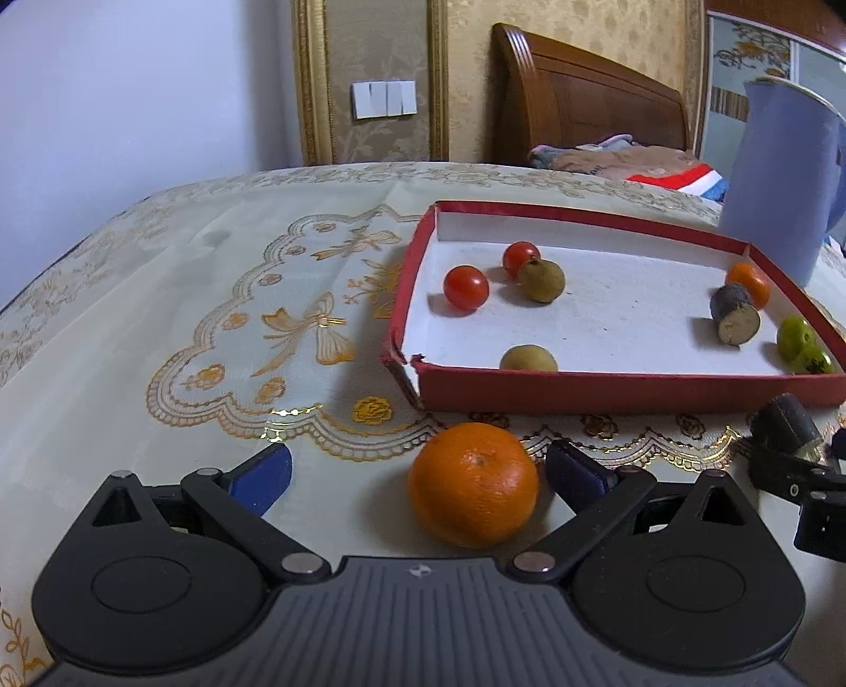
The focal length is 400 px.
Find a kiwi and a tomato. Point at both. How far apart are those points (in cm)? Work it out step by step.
Kiwi: pixel (542, 280), depth: about 23.5 cm
Tomato: pixel (465, 285), depth: about 22.7 cm
Offset across the image: about 5.0 cm
Depth offset = 23.5 - 22.7 = 0.8 cm
Straight-line distance = sqrt(offset across the image^2 + depth offset^2) = sqrt(5.0^2 + 0.8^2) = 5.1 cm
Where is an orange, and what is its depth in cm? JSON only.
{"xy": [474, 478], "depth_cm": 11.7}
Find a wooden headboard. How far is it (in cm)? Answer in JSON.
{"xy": [568, 96], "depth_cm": 109.4}
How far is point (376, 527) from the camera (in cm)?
13.5
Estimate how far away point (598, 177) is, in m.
0.538
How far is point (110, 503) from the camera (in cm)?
7.1
